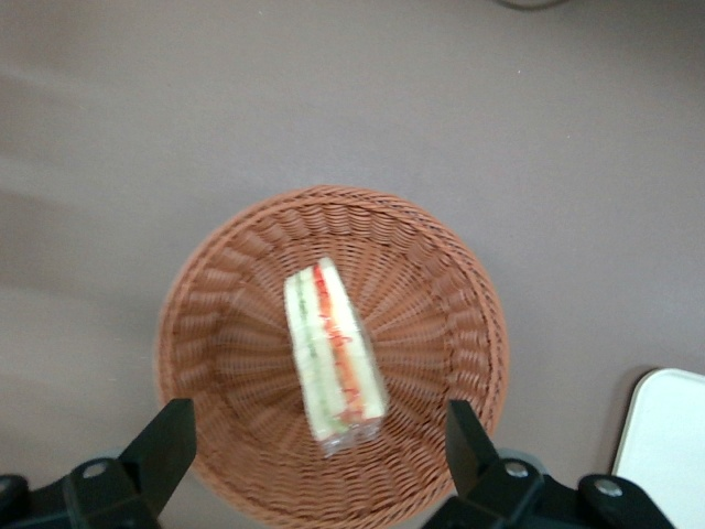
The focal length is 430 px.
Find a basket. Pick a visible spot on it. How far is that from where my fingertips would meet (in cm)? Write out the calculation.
Where the fingertips would meet: pixel (323, 407), depth ~ 16.3 cm
Basket: pixel (220, 287), depth ~ 37.4 cm
Ahead = object depth - fingertip depth = 37.4 - 16.3 = 21.1 cm
Right of the fingertips ~ -10.6 cm
Down from the fingertips ~ -3.8 cm
Total distance = sqrt(ahead**2 + right**2 + down**2) = sqrt(21.1**2 + (-10.6)**2 + (-3.8)**2) = 23.9 cm
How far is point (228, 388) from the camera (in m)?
0.39
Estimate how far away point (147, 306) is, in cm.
39.7
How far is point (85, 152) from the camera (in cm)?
39.1
